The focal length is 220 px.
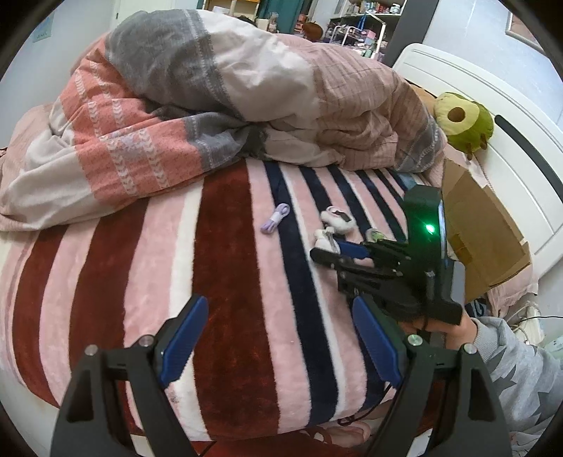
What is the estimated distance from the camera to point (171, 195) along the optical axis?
27.3cm

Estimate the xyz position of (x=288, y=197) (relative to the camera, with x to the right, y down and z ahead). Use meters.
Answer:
(0.012, -0.064, 0.335)

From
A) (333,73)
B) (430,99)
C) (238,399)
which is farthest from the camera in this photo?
(430,99)

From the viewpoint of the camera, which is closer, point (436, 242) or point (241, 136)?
point (436, 242)

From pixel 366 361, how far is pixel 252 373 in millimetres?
129

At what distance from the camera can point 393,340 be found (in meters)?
0.073

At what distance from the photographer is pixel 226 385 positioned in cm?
15.8

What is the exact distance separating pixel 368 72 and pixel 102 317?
0.536 m

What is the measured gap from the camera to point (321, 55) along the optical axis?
0.849 ft

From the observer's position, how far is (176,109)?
293 millimetres

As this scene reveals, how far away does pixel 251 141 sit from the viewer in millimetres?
373

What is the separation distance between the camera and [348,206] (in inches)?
14.27

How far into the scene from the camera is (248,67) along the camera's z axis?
24.6 cm

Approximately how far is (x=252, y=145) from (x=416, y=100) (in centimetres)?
40.5

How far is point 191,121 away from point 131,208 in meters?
0.148

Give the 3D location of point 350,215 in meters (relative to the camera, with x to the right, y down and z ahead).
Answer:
(0.118, -0.037, 0.350)

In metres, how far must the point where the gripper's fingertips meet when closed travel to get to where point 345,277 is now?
0.088

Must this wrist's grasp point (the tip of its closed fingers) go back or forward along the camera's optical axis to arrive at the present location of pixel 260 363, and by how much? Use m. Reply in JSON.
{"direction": "forward", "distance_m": 0.047}

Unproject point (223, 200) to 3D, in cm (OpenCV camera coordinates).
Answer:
(-8.0, -5.3, 29.2)

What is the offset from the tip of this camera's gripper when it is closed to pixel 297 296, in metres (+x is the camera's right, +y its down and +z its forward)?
(0.018, 0.030, 0.103)

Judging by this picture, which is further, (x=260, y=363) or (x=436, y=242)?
(x=260, y=363)

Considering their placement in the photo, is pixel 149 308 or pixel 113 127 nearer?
pixel 149 308

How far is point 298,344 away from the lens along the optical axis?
19.8 cm

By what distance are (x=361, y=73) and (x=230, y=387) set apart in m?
0.487

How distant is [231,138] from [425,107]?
0.474 meters

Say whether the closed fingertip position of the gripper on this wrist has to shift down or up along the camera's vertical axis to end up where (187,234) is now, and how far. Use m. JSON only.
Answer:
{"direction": "up", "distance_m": 0.039}

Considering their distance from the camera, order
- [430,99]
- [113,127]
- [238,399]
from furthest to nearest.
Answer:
[430,99]
[113,127]
[238,399]
